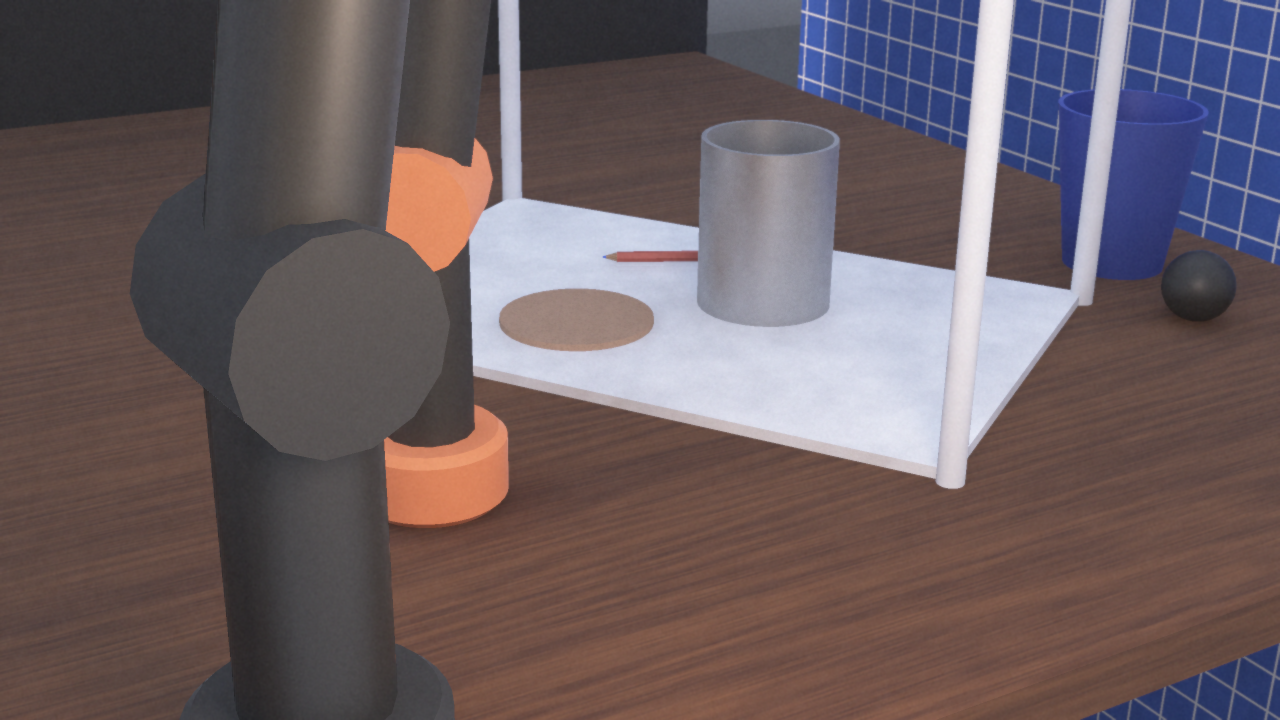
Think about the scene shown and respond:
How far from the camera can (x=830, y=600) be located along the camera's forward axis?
679 millimetres

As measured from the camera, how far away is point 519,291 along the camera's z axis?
99.4 cm

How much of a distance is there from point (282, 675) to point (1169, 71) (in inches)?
39.99

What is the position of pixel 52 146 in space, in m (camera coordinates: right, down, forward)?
(-0.470, -0.171, 1.303)

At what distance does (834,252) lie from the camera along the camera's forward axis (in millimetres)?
1069

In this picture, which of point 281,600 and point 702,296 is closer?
point 281,600

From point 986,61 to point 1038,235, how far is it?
0.45m

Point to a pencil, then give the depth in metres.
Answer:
[653,256], 1.043 metres

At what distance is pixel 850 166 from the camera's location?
4.194 feet

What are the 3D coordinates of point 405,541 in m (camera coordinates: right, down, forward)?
(-0.104, 0.080, 0.721)

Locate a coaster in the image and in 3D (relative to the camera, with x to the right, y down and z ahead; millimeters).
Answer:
(576,319), at (-37, -23, 942)

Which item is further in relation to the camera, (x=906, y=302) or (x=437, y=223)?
(x=906, y=302)

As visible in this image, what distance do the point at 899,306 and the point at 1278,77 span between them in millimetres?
440

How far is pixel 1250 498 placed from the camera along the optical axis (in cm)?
76.9

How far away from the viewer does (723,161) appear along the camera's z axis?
36.19 inches

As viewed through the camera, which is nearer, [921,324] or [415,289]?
[415,289]

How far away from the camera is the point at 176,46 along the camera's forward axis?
4.579 feet

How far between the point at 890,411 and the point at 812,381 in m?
0.05

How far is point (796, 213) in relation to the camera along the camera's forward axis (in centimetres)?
92.1
